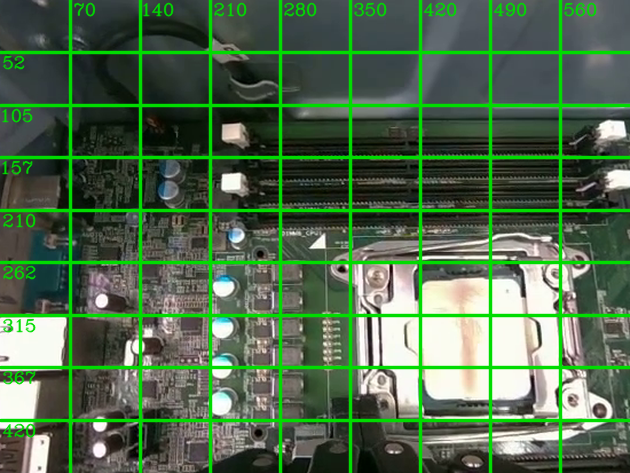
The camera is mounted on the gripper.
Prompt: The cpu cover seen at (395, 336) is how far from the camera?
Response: Roughly 0.165 m

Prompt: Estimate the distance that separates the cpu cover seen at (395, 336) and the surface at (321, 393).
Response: Roughly 0.035 m

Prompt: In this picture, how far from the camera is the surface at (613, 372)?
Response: Roughly 0.168 m

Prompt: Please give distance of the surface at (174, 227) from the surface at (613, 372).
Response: Roughly 0.178 m

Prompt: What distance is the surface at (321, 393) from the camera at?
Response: Roughly 0.167 m

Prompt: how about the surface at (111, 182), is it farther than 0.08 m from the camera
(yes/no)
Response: Yes

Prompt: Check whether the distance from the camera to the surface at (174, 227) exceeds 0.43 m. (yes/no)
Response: No

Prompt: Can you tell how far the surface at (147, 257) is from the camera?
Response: Roughly 0.179 m

